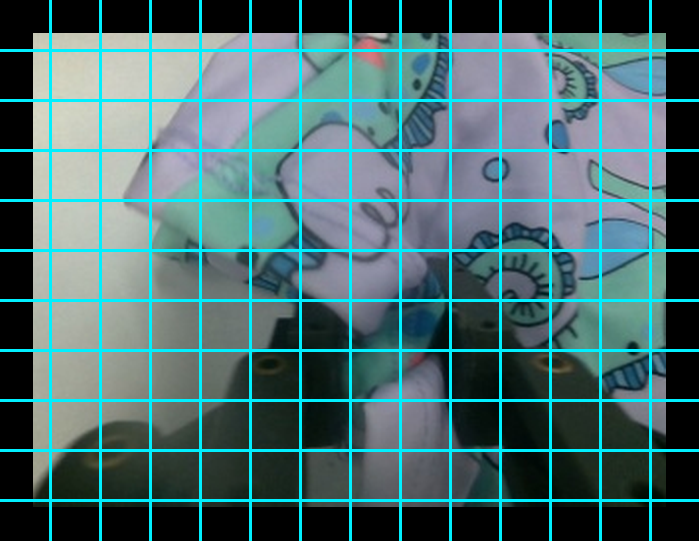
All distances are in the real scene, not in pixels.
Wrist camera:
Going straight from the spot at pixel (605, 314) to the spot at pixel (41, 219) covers 137 mm.
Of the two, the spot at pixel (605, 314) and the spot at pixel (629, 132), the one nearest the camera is the spot at pixel (605, 314).
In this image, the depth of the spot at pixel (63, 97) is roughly 128 mm.
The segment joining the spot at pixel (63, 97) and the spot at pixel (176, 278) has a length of 71 mm.
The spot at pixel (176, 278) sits 111 mm from the camera.
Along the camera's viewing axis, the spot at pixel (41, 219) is 113 mm out.
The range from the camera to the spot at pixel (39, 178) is 117 mm.
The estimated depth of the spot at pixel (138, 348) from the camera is 104 mm.
